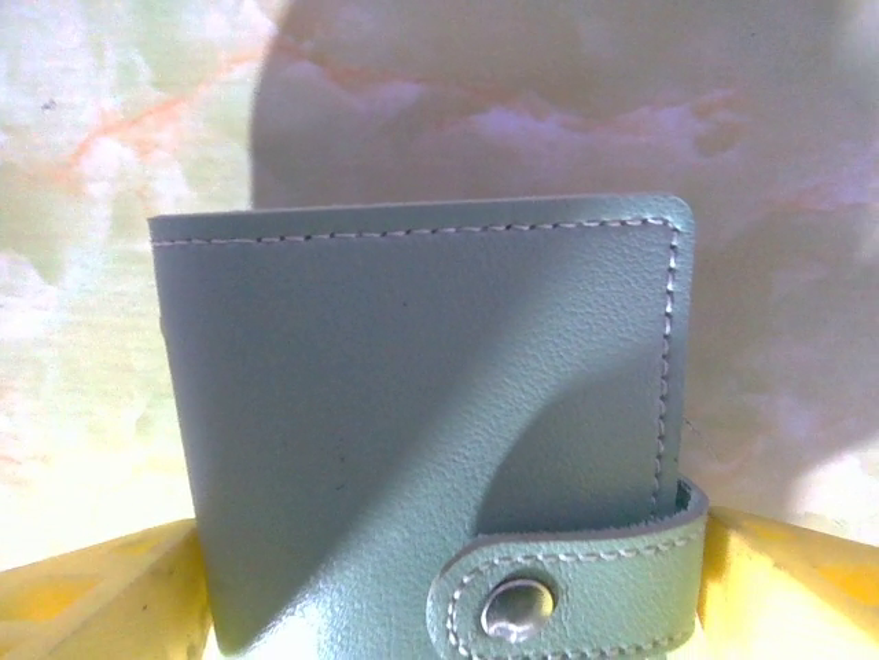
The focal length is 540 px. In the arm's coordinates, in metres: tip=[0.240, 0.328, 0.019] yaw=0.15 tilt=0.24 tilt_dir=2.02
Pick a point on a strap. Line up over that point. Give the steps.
Strap: at (604, 560)
Where the gripper would land: (453, 540)
Error right in the picture ~ 0.021 m
Error up in the picture ~ 0.010 m (measured parallel to the ground, though from here the point appears below the landing spot)
Picture right, in the arm's axes = (cos(yaw), sin(yaw)) = (cos(0.15), sin(0.15)) = (0.989, 0.149)
Picture up, in the arm's axes = (-sin(yaw), cos(yaw)) = (-0.149, 0.989)
Move = error right * picture right + error up * picture up = 0.021 * (0.989, 0.149) + 0.010 * (-0.149, 0.989) = (0.019, 0.013) m
Goal = tip + move = (0.240, 0.328) + (0.019, 0.013) = (0.259, 0.341) m
Length of the move = sqrt(0.019**2 + 0.013**2) = 0.023 m
Lined up before moving (within 0.02 m)? 0.023 >= 0.02, so no
